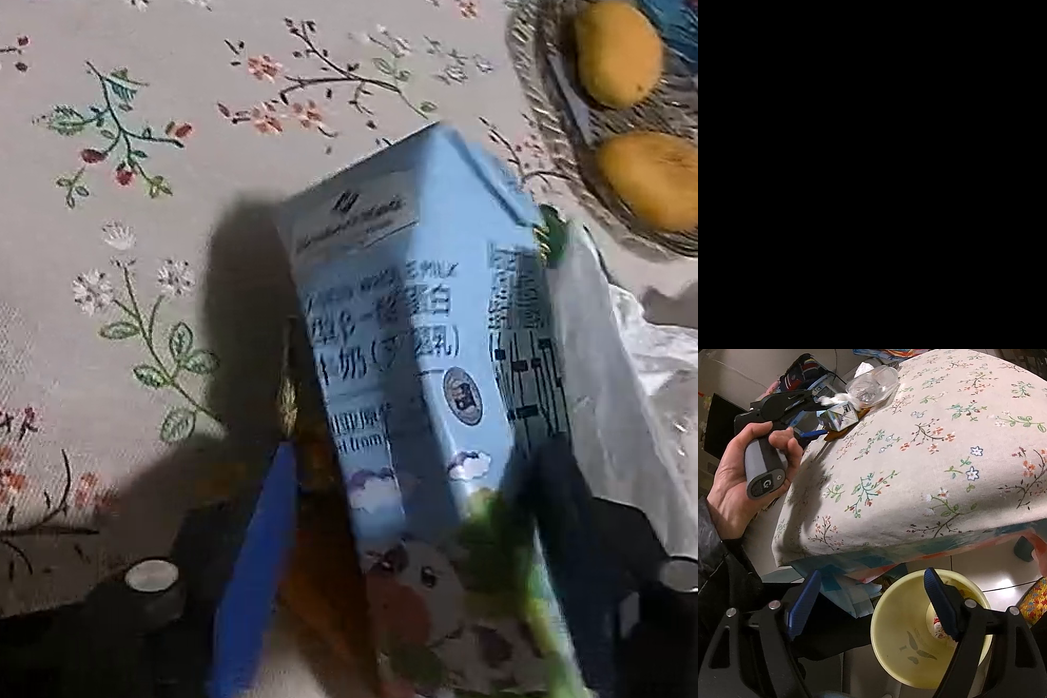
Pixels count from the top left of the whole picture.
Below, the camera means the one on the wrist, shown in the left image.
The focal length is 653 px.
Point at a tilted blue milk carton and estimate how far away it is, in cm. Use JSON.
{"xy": [416, 342], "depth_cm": 10.4}
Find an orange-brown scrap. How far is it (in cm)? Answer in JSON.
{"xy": [315, 584], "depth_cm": 12.5}
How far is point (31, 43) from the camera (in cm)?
13.7
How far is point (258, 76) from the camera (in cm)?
17.9
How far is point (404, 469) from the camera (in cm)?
10.5
